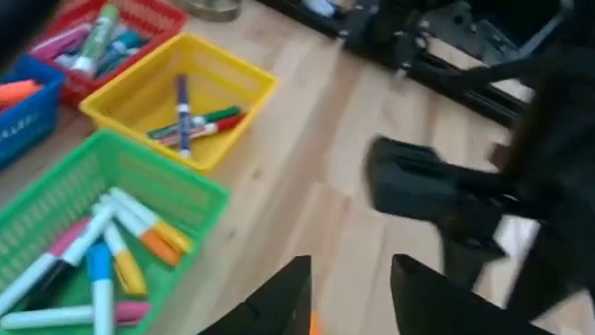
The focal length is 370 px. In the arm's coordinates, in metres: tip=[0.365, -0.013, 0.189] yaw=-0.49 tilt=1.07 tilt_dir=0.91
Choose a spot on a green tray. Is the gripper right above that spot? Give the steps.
Green tray: at (57, 217)
Going straight down, the gripper lands: below the picture
Offset right in the picture ≈ -0.159 m
Offset up in the picture ≈ 0.110 m
Picture right, in the arm's axes = (cos(yaw), sin(yaw)) = (cos(-0.49), sin(-0.49)) = (0.882, -0.471)
Picture up, in the arm's axes = (-sin(yaw), cos(yaw)) = (0.471, 0.882)
Move = offset right * picture right + offset up * picture up = -0.159 * (0.882, -0.471) + 0.110 * (0.471, 0.882) = (-0.088, 0.172) m
New position = tip + move = (0.365, -0.013) + (-0.088, 0.172) = (0.277, 0.159) m
Distance to move = sqrt((-0.088)^2 + 0.172^2) = 0.193 m
Lined up (within 0.02 m)? 0.193 >= 0.02, so no
